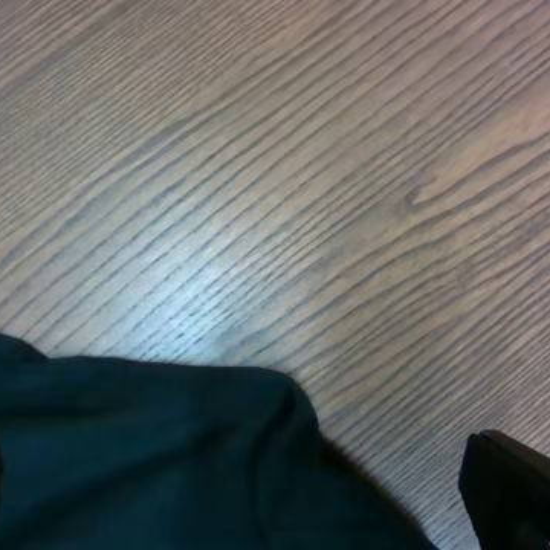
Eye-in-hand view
How much up or down, in tool terms, separates the jaws' aim from the black garment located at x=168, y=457? I need it in mm. Use signs: + is down. -> 126
Is the black garment beyond where the jaws end up after a 60 mm advance along their pointing direction? (Y/N) -> Y
For the black garment, what's the left/right correction for the gripper? I need it in mm. Positive means right. -> -34
